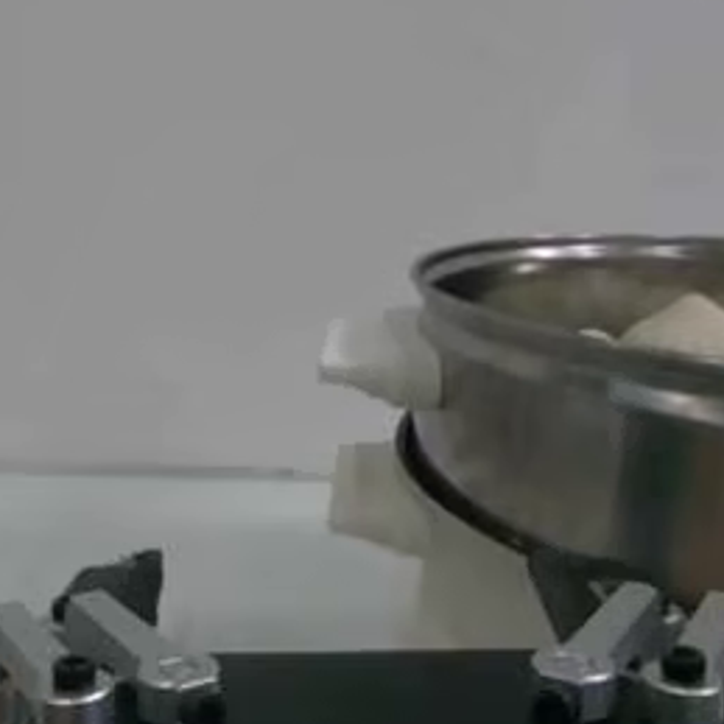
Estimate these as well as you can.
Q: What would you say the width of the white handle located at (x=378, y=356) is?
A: 1.8 inches
